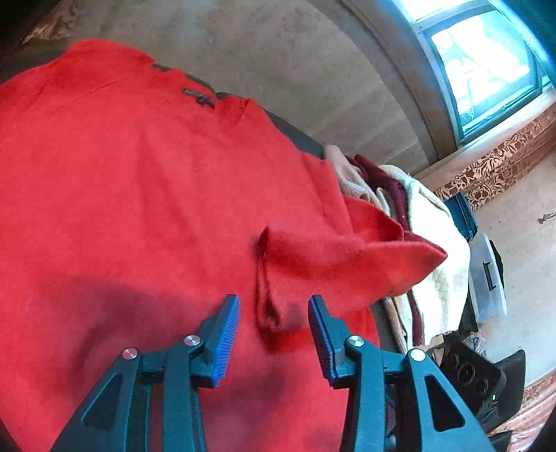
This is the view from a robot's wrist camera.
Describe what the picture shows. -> A red garment is spread out in front of a dark blue gripper, with a pile of folded cloth, a window and patterned curtains behind it.
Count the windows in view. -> One window
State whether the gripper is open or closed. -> The gripper is open.
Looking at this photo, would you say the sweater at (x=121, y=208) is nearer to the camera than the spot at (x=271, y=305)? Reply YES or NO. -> YES
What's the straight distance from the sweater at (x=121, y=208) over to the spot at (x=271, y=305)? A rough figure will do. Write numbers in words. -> Eleven centimetres
